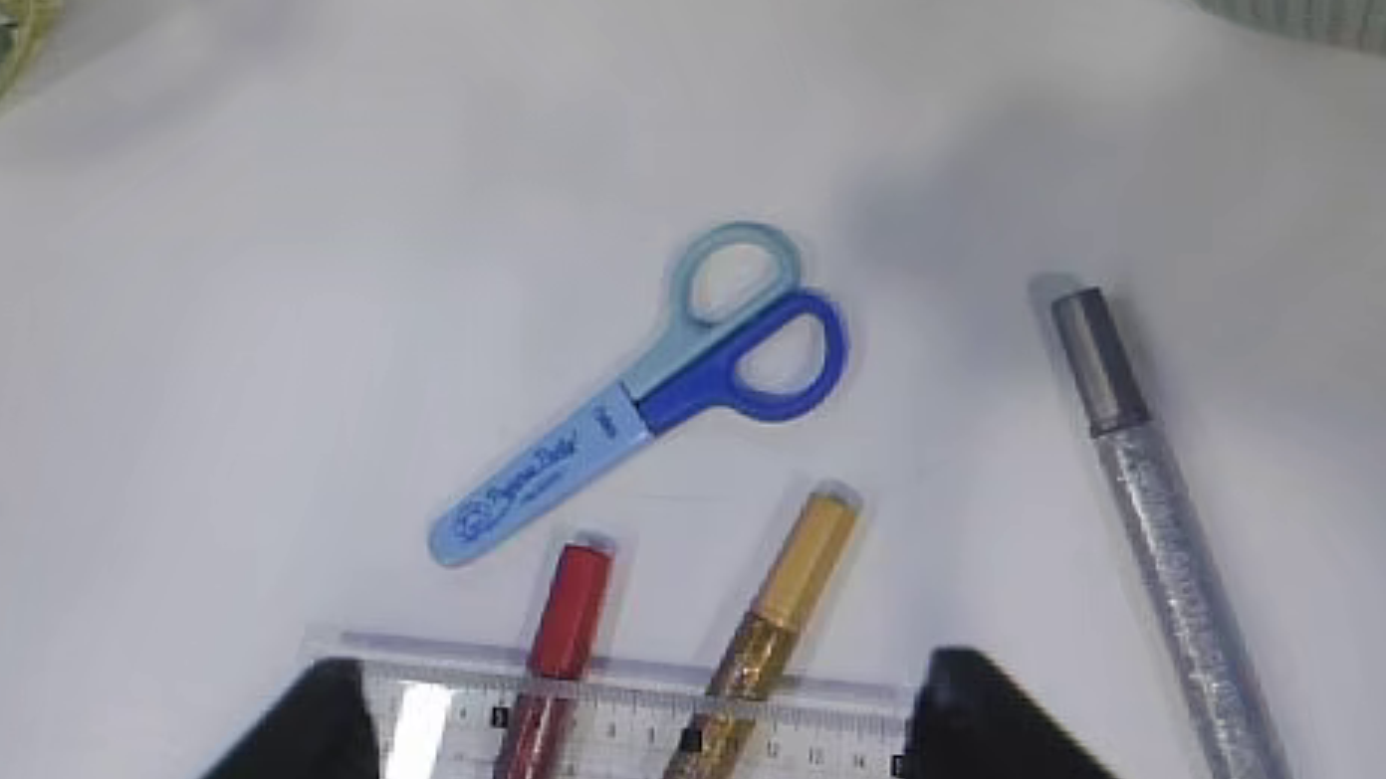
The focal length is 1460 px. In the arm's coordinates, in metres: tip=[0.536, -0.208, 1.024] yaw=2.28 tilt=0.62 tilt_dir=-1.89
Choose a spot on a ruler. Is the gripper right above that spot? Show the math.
Ruler: pixel (822, 765)
Where the gripper would land: (967, 582)
Error right in the image ≈ -0.032 m
Error up in the image ≈ -0.041 m
Image right, in the arm's axes = (cos(yaw), sin(yaw)) = (cos(2.28), sin(2.28)) = (-0.651, 0.759)
Image up, in the arm's axes = (-sin(yaw), cos(yaw)) = (-0.759, -0.651)
Move = error right × image right + error up × image up = -0.032 × (-0.651, 0.759) + (-0.041) × (-0.759, -0.651) = (0.052, 0.002) m
Goal = tip + move = (0.536, -0.208) + (0.052, 0.002) = (0.588, -0.206) m
Distance to move = √(0.052² + 0.002²) = 0.052 m
Lined up (within 0.02 m)? 0.052 ≥ 0.02, so no
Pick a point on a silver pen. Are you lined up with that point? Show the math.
Silver pen: pixel (1232, 726)
Where the gripper would land: (967, 582)
Error right in the image ≈ 0.055 m
Error up in the image ≈ -0.029 m
Image right, in the arm's axes = (cos(yaw), sin(yaw)) = (cos(2.28), sin(2.28)) = (-0.651, 0.759)
Image up, in the arm's axes = (-sin(yaw), cos(yaw)) = (-0.759, -0.651)
Move = error right × image right + error up × image up = 0.055 × (-0.651, 0.759) + (-0.029) × (-0.759, -0.651) = (-0.014, 0.061) m
Goal = tip + move = (0.536, -0.208) + (-0.014, 0.061) = (0.522, -0.147) m
Distance to move = √((-0.014)² + 0.061²) = 0.063 m
Lined up (within 0.02 m)? 0.063 ≥ 0.02, so no
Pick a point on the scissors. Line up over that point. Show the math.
Scissors: pixel (682, 377)
Where the gripper would land: (967, 582)
Error right in the image ≈ -0.069 m
Error up in the image ≈ 0.051 m
Image right, in the arm's axes = (cos(yaw), sin(yaw)) = (cos(2.28), sin(2.28)) = (-0.651, 0.759)
Image up, in the arm's axes = (-sin(yaw), cos(yaw)) = (-0.759, -0.651)
Move = error right × image right + error up × image up = -0.069 × (-0.651, 0.759) + 0.051 × (-0.759, -0.651) = (0.006, -0.086) m
Goal = tip + move = (0.536, -0.208) + (0.006, -0.086) = (0.542, -0.294) m
Distance to move = √(0.006² + (-0.086)²) = 0.086 m
Already lined up (within 0.02 m)? 0.086 ≥ 0.02, so no
